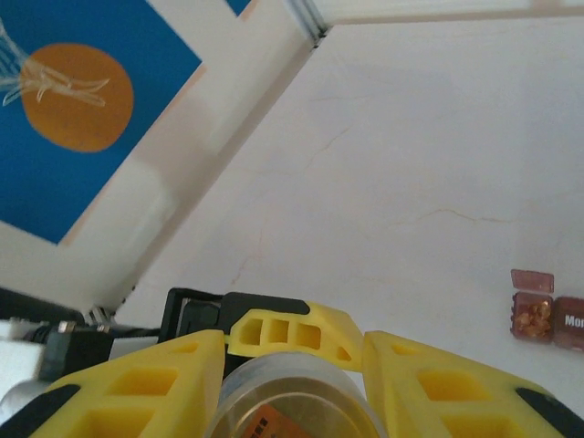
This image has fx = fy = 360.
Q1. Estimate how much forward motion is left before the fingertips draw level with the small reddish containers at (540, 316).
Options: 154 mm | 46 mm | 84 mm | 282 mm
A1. 154 mm

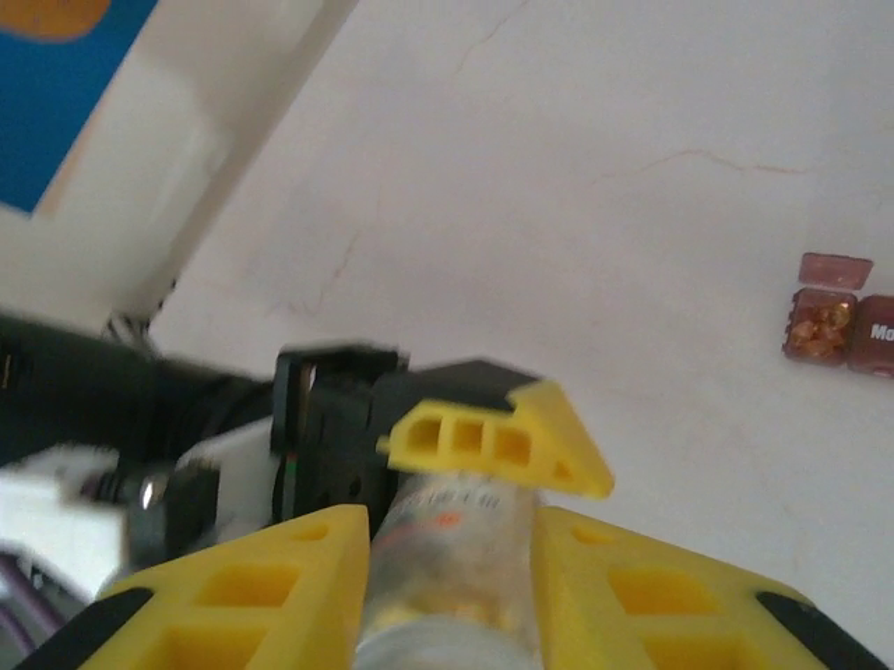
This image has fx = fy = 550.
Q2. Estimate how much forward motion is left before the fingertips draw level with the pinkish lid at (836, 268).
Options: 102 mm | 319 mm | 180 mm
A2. 180 mm

